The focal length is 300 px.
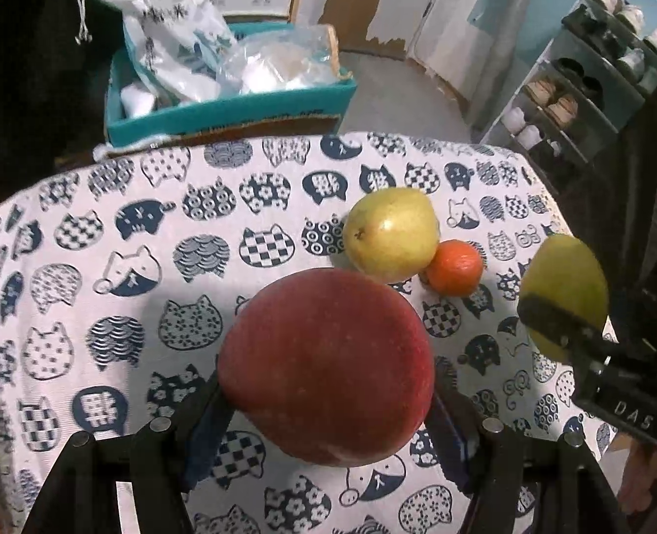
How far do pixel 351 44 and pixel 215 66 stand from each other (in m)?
1.37

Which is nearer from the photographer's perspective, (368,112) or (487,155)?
(487,155)

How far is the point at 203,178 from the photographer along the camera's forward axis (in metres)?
0.22

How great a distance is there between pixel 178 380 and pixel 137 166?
0.551 ft

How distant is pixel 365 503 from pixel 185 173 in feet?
0.89

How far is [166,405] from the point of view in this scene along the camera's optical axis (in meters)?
0.15

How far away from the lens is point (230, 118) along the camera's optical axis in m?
0.34

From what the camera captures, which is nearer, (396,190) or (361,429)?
(361,429)

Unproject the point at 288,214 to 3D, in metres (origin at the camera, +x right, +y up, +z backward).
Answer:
(-0.032, 0.042, -0.234)

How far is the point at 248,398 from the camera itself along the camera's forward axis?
0.251 feet

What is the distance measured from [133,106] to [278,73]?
214 mm

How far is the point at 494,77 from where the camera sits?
1003 millimetres

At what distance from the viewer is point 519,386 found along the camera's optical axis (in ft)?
0.71

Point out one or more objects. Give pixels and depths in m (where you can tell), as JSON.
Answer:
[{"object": "desk", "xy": [81, 228], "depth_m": 0.168}, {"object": "small orange mandarin", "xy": [455, 267], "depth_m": 0.218}, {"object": "yellow-green pear", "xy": [391, 233], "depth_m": 0.184}, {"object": "shoe rack", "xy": [573, 100]}]

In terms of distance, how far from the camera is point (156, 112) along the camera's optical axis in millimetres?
275

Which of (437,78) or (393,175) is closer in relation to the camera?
(393,175)

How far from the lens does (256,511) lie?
13.1cm

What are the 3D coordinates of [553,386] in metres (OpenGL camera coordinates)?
(0.228, -0.116, -0.224)
